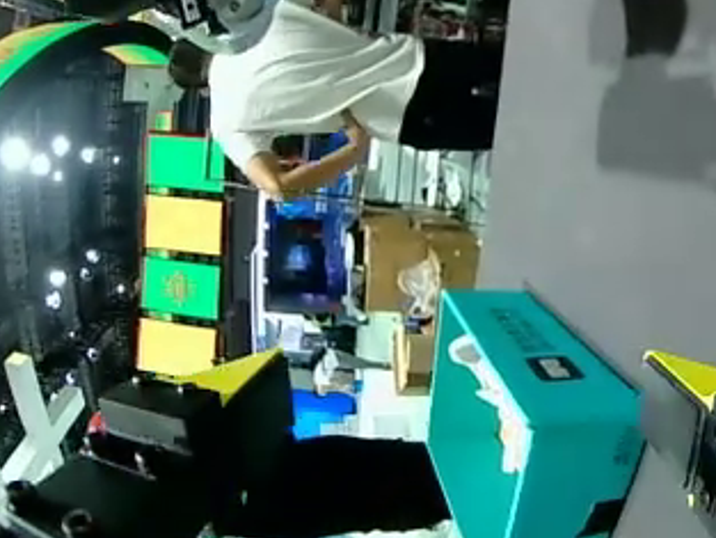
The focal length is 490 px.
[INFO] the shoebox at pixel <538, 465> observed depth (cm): 40.9
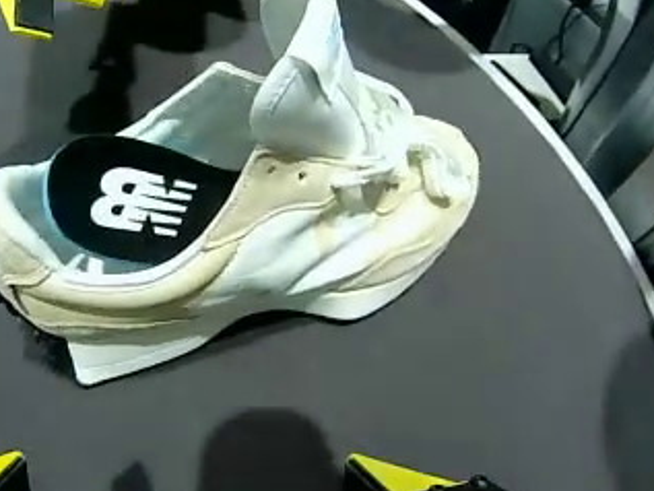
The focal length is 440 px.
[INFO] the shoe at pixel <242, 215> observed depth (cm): 16.3
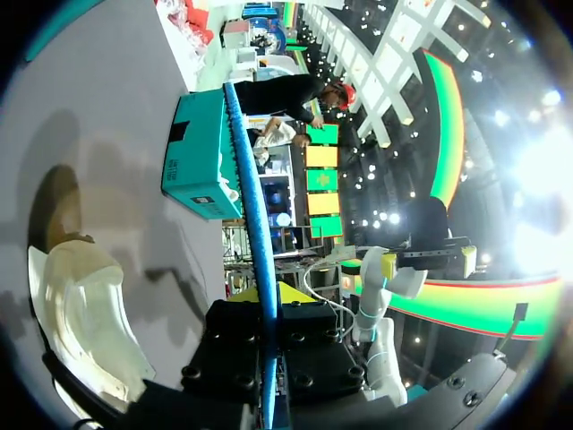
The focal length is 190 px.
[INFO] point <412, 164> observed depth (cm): 397.2
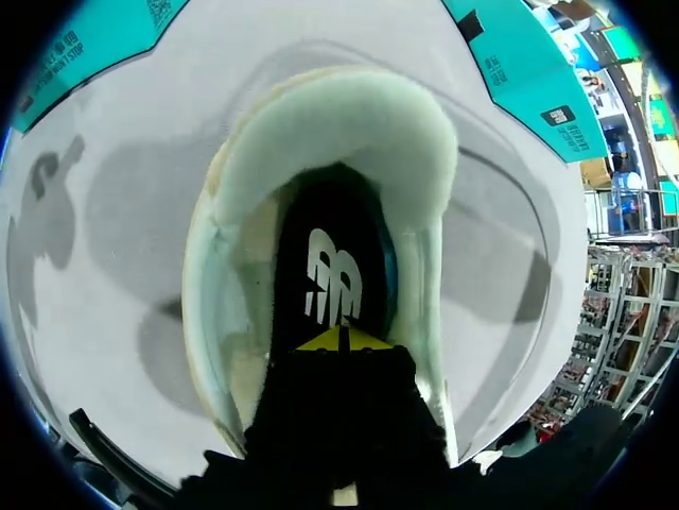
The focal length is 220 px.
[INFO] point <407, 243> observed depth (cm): 9.5
